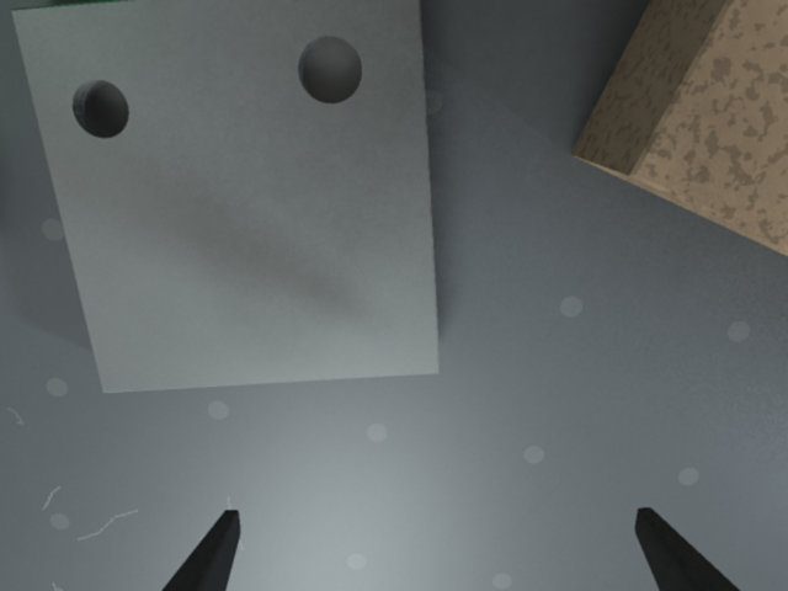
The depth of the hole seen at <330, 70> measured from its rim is 0.7cm.
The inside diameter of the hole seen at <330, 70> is 1.5cm.
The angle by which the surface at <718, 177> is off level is 0°.
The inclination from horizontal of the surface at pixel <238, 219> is 0°.
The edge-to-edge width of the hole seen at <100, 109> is 1.4cm.
